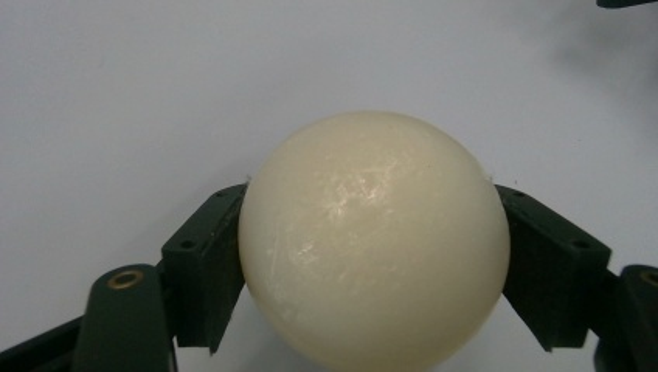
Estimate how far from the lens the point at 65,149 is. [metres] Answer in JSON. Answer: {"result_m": 0.16}
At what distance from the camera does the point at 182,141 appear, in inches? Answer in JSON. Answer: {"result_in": 6}
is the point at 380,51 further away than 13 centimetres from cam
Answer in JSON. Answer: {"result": true}
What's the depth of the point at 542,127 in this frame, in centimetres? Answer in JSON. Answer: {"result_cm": 17}
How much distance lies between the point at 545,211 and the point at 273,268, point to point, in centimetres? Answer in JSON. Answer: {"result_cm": 7}
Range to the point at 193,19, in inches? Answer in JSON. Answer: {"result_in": 8}
